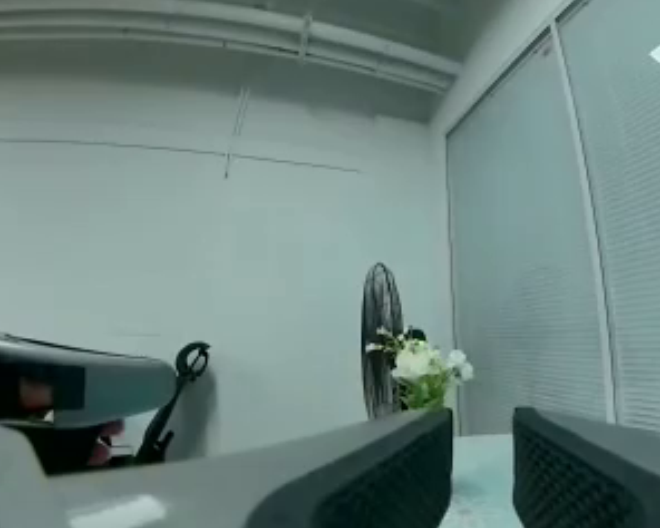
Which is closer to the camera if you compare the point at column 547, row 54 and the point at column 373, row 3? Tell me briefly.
Closer: the point at column 547, row 54
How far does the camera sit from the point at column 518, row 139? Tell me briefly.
Roughly 1.30 meters from the viewpoint.
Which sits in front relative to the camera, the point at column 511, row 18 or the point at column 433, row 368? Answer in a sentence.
The point at column 433, row 368 is in front.
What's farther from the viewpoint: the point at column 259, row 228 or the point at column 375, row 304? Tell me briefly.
Probably the point at column 259, row 228.
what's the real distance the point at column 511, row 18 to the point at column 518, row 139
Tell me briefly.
roughly 0.73 meters
